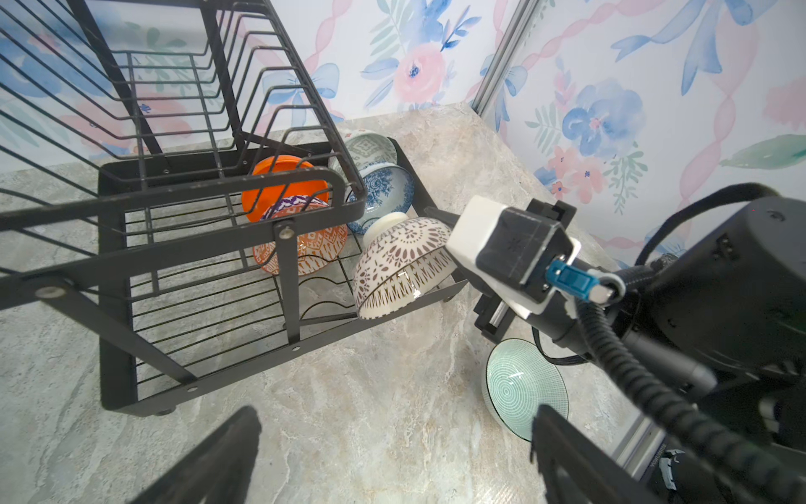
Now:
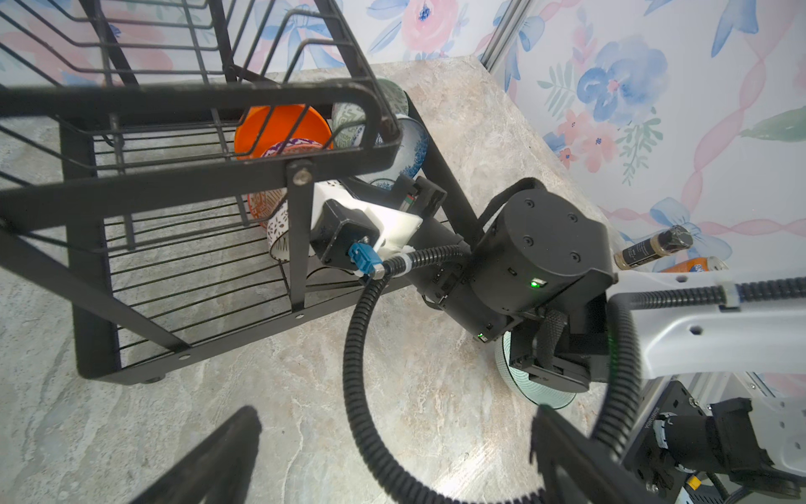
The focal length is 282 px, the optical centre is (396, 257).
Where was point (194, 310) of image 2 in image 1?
[195, 349]
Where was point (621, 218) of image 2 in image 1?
[617, 246]
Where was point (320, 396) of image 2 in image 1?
[308, 428]
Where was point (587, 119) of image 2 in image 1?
[574, 154]
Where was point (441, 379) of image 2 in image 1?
[429, 412]
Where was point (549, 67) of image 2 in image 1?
[534, 109]
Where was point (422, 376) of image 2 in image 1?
[410, 409]
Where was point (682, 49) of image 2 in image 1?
[654, 89]
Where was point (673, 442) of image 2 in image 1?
[681, 484]
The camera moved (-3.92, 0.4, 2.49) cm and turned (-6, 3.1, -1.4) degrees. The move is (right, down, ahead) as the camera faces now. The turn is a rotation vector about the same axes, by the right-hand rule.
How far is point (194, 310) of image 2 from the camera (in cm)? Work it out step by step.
Match in image 1: (195, 349)
Lens distortion: small
Without the rotation = (195, 349) rotated by (6, -3.1, 1.4) degrees = (175, 315)
Disparity in x = 175 - 194 = -19 px
Pixels from centre = 175 - 396 = -221 px
Depth = (focal length · move right - pixels from centre · move ahead) / disparity = (282 · (-3.92) - (-221) · 2.49) / (-19) = (-1105.44 - (-550.29)) / (-19) = -555.15 / (-19) = 29.2 cm
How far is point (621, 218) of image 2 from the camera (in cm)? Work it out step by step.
Match in image 1: (617, 246)
Lens distortion: small
Without the rotation = (617, 246) rotated by (6, -3.1, 1.4) degrees = (596, 222)
Disparity in x = 596 - 621 = -25 px
Pixels from centre = 596 - 396 = 200 px
Depth = (focal length · move right - pixels from centre · move ahead) / disparity = (282 · (-3.92) - 200 · 2.49) / (-25) = (-1105.44 - 498) / (-25) = -1603.44 / (-25) = 64.1 cm
